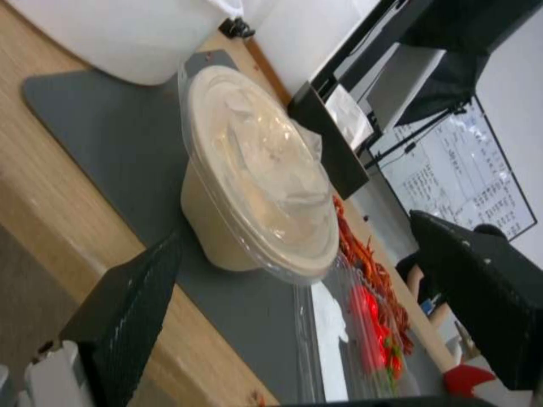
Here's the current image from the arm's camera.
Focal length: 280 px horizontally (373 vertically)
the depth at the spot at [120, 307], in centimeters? 7.6 centimeters
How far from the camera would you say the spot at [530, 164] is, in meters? 2.546 meters
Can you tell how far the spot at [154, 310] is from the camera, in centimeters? 9.3 centimeters
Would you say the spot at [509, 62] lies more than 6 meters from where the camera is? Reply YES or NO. NO
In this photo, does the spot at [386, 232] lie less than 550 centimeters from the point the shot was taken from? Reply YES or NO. YES
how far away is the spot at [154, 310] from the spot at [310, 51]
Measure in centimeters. 72.9 centimeters
